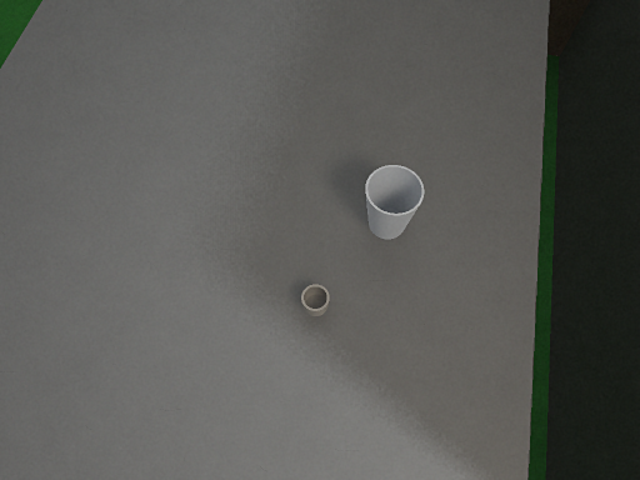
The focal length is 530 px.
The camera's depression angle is 65 deg.
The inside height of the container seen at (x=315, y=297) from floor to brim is 2.8 centimeters.
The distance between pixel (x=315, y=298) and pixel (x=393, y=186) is 19.3 centimeters.
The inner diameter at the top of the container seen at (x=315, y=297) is 3.1 centimeters.
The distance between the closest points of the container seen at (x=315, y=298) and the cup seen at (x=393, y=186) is 11.6 centimeters.
